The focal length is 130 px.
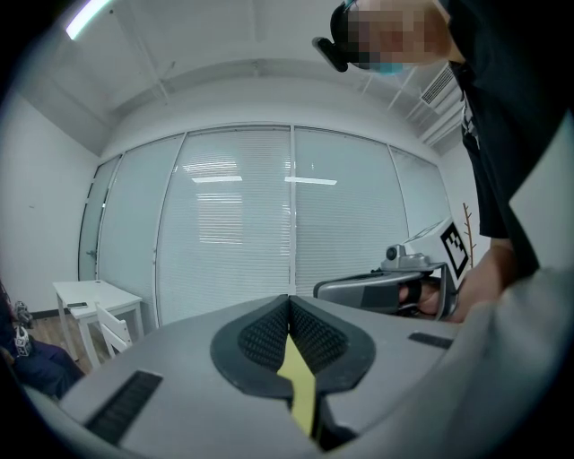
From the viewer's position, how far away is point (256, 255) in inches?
36.40

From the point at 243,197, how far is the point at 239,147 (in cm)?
51.3

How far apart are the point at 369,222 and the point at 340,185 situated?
0.393 metres

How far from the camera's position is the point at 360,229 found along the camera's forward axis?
0.994m

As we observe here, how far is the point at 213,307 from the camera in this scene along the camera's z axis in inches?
33.12

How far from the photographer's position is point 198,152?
104.8cm

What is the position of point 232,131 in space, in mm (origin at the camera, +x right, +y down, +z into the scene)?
(-529, -959, 1110)

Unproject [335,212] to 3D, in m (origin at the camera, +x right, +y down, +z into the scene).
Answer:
(0.382, -0.128, 1.008)

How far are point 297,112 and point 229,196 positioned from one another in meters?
1.179

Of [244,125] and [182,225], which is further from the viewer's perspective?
[244,125]

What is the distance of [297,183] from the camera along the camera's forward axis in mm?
1033

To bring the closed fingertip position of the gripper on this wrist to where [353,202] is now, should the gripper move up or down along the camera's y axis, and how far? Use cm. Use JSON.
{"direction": "up", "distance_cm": 27.1}

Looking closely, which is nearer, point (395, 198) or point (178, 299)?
point (178, 299)

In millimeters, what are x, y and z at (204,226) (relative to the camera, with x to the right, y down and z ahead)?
(-620, -17, 936)

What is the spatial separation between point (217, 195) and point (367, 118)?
195.1 centimetres

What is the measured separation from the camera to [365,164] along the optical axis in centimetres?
111.9

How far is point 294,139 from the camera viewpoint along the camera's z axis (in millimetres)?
1118

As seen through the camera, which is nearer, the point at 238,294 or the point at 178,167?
the point at 238,294

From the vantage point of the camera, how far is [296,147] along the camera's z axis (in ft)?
3.613

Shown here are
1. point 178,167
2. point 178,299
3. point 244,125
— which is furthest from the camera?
point 244,125

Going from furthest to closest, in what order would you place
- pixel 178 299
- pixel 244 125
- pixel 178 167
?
pixel 244 125, pixel 178 167, pixel 178 299

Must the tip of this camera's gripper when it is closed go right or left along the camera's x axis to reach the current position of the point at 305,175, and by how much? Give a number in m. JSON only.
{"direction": "right", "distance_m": 0.145}

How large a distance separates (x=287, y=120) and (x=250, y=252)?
51.95 inches

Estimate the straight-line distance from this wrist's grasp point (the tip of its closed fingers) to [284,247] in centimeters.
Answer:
83.7

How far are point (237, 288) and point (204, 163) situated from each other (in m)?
1.086

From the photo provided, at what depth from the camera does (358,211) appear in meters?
1.022

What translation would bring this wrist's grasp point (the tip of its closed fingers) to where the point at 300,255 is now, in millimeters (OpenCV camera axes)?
(92, 133, 824)
